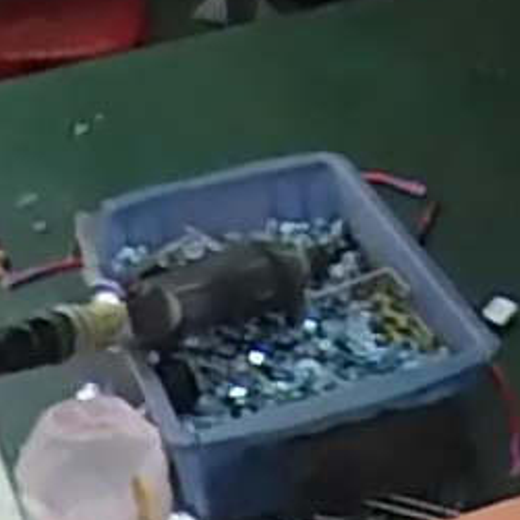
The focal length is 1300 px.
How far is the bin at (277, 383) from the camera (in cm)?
76.4
